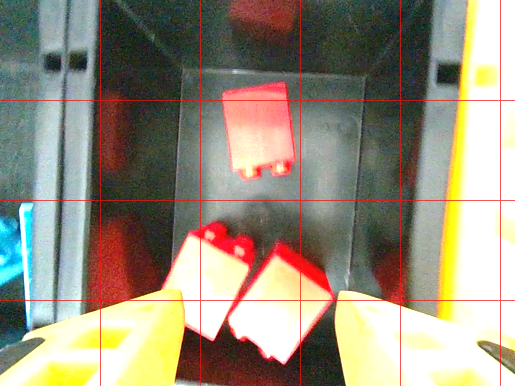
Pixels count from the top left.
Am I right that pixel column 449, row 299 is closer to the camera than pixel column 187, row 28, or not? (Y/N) Y
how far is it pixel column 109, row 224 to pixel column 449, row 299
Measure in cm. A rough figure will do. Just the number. 11
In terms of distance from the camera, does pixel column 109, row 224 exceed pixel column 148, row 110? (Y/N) N
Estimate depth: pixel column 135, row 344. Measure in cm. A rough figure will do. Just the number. 6
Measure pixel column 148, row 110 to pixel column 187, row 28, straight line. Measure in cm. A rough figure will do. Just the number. 4
